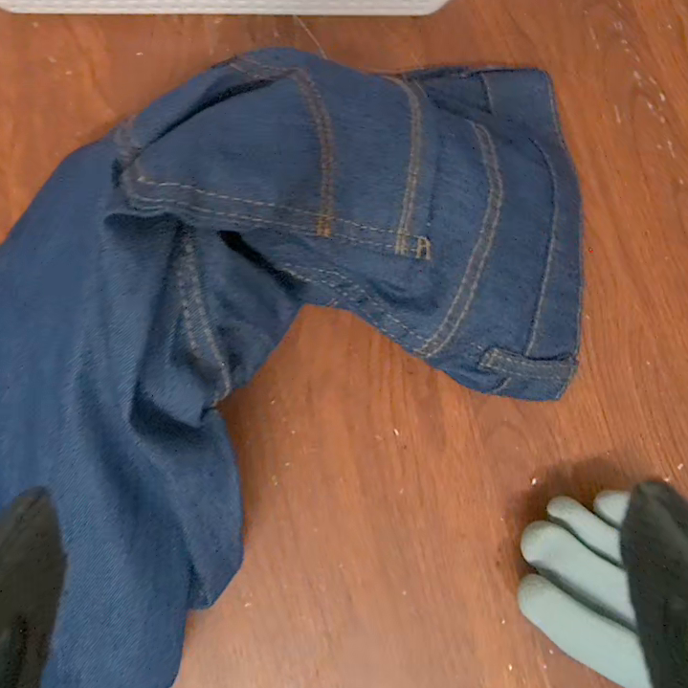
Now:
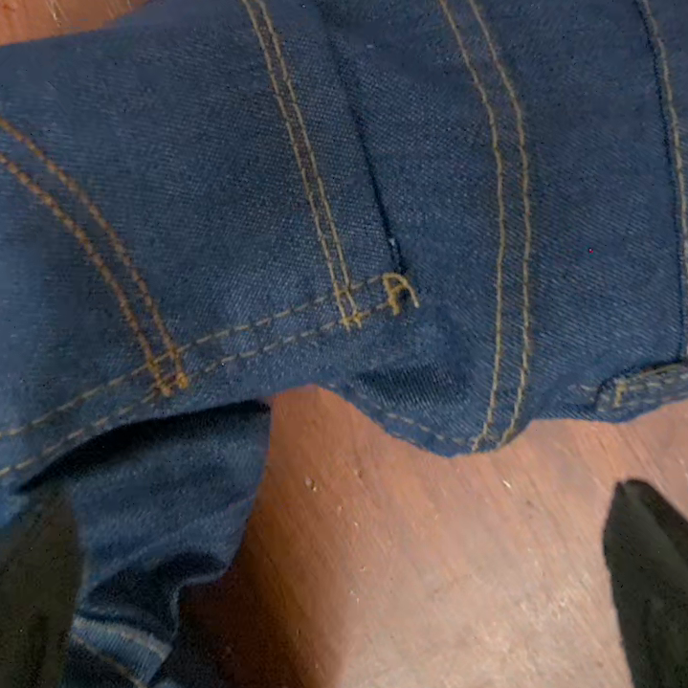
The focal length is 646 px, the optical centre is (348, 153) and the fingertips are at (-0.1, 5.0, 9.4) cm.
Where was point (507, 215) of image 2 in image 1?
[484, 232]
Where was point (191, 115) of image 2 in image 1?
[378, 121]
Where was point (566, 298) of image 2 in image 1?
[492, 286]
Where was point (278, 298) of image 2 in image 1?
[376, 220]
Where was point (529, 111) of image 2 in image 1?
[505, 195]
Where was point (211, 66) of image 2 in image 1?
[392, 108]
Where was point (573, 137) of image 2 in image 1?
[516, 218]
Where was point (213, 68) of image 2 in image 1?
[393, 109]
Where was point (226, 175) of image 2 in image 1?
[380, 153]
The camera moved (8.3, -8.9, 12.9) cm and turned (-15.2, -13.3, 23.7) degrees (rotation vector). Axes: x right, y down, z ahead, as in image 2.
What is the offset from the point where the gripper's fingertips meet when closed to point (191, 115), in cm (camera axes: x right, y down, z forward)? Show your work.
Match in image 1: (378, 121)
Lens distortion: small
Corrected for the turn = (378, 121) rotated by (15.2, 13.3, -23.7) degrees = (480, -101)
Disparity in x = 480 - 191 = 289 px
Pixels from centre = 480 - 348 = 132 px
Depth = (focal length * move right - pixels from centre * move ahead) / disparity = (646 * 8.3 - 132 * 12.9) / 289 = (5361.8 - 1702.8) / 289 = 3659 / 289 = 12.7 cm
Right of the camera = (x - centre x) * depth / focal length = (191 - 348) * 12.7 / 646 = -3.1 cm
Down from the camera = (y - centre y) * depth / focal length = (115 - 153) * 12.7 / 646 = -0.7 cm
From the fingertips = (right, down, depth) - fingertips = (-3.1, -0.7, 12.7) - (-0.1, 5.0, 9.4) = (-3.0, -5.7, 3.3) cm
Between the fingers? no
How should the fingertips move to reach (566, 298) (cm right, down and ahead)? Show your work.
Match in image 1: (492, 286)
Lens distortion: small
Corrected for the turn = (492, 286) rotated by (15.2, 13.3, -23.7) degrees = (666, 14)
Disparity in y = 14 - 298 = -284 px
Pixels from centre = 14 - 153 = -139 px
Depth = (focal length * move down - pixels from centre * move ahead) / disparity = (646 * (-8.9) - (-139) * 12.9) / (-284) = (-5749.4 - (-1793.1)) / (-284) = -3956.3 / (-284) = 13.9 cm
Right of the camera ≈ 4.7 cm
Down from the camera ≈ 2.9 cm
From the fingertips = (right, down, depth) - fingertips = (4.7, 2.9, 13.9) - (-0.1, 5.0, 9.4) = (4.8, -2.1, 4.5) cm
Between the fingers? no
